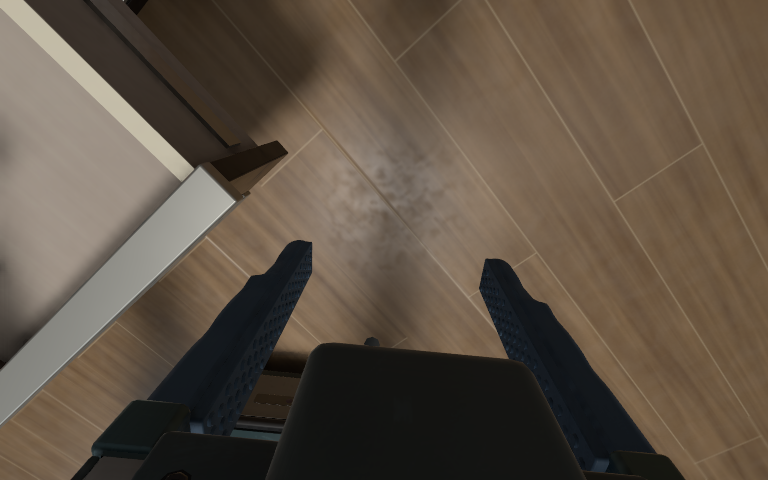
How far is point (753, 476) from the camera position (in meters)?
0.91

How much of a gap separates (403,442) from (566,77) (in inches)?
27.17

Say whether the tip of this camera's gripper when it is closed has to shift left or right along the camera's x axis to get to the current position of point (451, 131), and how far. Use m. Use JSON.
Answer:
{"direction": "right", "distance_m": 0.113}

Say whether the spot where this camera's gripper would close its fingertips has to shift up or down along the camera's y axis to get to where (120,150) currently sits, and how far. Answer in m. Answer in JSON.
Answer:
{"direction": "up", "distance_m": 0.100}

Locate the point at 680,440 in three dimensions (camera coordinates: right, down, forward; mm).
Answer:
(736, 498, 872)

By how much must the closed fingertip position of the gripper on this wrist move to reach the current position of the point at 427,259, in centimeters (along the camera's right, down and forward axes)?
(8.3, 2.8, 54.8)

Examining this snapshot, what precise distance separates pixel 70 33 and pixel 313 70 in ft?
1.35

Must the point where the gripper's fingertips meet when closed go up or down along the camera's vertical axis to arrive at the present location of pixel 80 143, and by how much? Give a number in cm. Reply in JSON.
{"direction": "up", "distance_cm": 10.6}

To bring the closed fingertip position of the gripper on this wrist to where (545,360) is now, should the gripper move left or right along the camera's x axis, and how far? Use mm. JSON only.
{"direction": "right", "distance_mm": 39}

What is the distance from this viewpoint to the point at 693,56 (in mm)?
566

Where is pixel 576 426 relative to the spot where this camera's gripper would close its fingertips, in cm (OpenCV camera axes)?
(3.8, 3.0, -8.8)

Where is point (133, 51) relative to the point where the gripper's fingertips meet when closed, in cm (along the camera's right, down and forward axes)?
(-19.7, -15.6, 9.9)

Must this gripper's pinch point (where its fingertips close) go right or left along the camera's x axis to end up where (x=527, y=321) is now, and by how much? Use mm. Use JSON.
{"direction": "right", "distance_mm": 42}

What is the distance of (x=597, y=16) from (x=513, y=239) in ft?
1.27

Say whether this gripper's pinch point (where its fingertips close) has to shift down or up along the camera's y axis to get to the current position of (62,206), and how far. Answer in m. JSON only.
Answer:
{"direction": "up", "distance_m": 0.047}

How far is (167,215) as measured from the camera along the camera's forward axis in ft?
0.78

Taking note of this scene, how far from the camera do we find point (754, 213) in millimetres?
656

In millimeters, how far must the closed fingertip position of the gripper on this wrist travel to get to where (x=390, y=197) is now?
512

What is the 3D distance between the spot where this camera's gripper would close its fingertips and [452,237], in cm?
54.4

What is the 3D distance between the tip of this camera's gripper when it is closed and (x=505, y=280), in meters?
0.05
